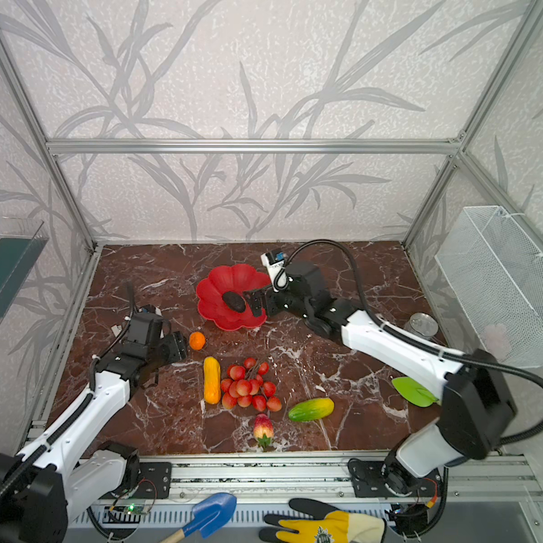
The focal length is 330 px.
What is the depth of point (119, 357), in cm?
61.7
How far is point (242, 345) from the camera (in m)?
0.977
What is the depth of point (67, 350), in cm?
98.1
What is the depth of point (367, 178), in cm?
108.0
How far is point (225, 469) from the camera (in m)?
0.785
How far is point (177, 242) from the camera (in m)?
1.263
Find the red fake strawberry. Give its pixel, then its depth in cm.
(263, 430), 78.3 cm
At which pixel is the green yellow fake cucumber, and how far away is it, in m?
(310, 409), 0.819 m
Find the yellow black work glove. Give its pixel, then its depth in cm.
(305, 513), 70.9 cm
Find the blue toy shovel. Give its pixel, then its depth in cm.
(211, 512), 71.6 cm
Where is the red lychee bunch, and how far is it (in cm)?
(245, 386), 81.1 cm
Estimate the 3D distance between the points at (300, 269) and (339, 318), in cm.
12.0
